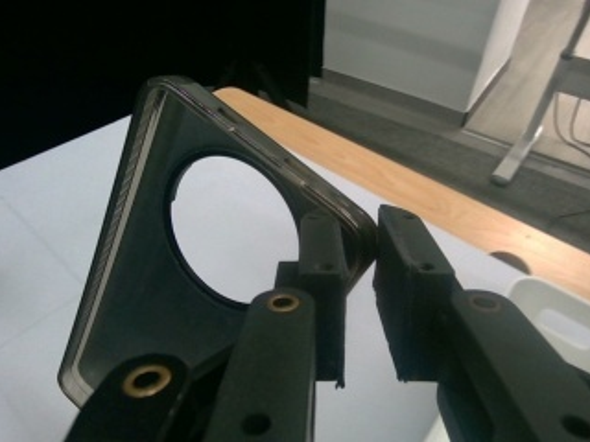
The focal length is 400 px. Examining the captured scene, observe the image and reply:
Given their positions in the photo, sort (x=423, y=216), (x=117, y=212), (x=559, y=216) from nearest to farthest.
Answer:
(x=117, y=212) < (x=423, y=216) < (x=559, y=216)

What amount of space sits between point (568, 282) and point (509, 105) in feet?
5.873

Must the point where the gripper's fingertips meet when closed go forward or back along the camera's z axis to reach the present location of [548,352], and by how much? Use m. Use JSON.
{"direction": "back", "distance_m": 0.058}

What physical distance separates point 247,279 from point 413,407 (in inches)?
7.46

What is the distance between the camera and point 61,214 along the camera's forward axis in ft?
1.529

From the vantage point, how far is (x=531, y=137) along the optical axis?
1.586 metres

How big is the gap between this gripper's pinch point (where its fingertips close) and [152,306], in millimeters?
78

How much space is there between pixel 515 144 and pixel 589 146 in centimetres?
34.8

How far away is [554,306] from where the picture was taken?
27.1 centimetres

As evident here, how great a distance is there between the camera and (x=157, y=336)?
15.0 cm

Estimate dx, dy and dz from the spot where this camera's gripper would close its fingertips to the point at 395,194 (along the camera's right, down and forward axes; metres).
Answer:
(0.116, -0.041, 0.407)

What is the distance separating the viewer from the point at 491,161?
5.191ft

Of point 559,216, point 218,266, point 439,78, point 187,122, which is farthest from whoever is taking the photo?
point 439,78

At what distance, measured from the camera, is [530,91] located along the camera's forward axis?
6.594ft

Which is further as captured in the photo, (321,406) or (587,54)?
(587,54)

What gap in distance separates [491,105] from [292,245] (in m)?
1.856

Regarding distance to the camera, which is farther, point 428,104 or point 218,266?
point 428,104

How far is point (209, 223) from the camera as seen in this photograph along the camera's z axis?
455 mm

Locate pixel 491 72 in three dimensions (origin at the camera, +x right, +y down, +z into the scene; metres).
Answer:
(0.934, -0.706, 1.840)

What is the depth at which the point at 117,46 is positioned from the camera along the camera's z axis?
46.81 inches

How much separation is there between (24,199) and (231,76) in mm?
1259

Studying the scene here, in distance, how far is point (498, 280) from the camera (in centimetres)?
39.3

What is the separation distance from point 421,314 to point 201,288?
8.2 cm

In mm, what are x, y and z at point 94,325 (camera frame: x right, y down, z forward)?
(-79, 41, 163)

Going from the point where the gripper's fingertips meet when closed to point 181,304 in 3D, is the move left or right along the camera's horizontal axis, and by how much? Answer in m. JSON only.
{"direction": "left", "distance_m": 0.054}

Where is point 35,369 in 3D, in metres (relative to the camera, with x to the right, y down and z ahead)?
(-0.210, 0.121, 0.338)
